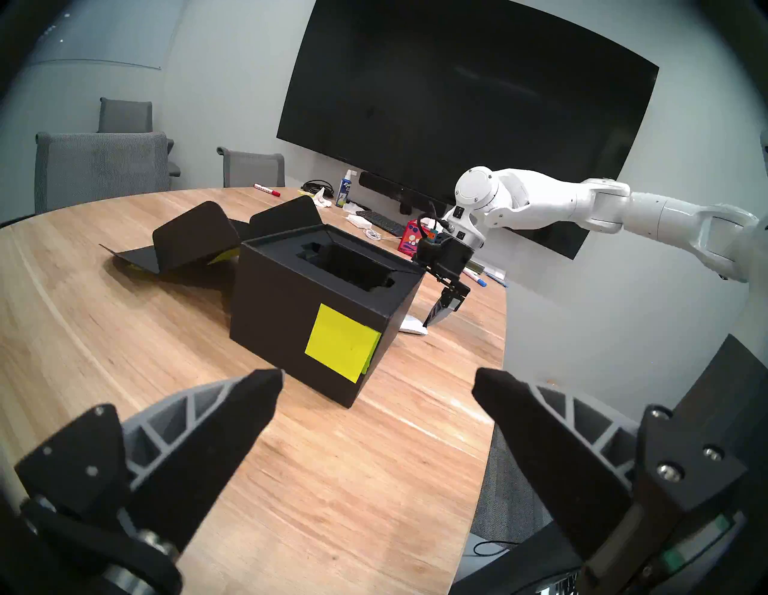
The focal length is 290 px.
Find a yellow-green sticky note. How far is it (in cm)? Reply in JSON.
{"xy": [343, 348], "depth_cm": 35.0}
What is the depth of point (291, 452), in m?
0.307
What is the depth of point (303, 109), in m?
1.453
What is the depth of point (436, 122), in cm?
127.3
